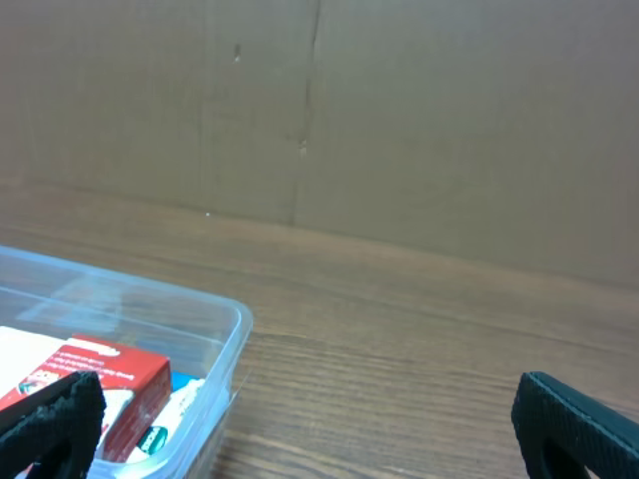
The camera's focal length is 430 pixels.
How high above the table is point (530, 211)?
It's 8.2 cm up.
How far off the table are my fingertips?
The tips are 19.0 cm up.
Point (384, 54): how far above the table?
Its height is 25.1 cm.
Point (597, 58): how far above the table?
Its height is 27.8 cm.
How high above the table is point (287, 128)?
It's 14.2 cm up.
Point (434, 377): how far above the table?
It's 0.0 cm up.
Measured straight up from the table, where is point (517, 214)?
Its height is 7.4 cm.
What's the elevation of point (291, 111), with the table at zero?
Its height is 16.5 cm.
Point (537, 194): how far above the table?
It's 10.6 cm up.
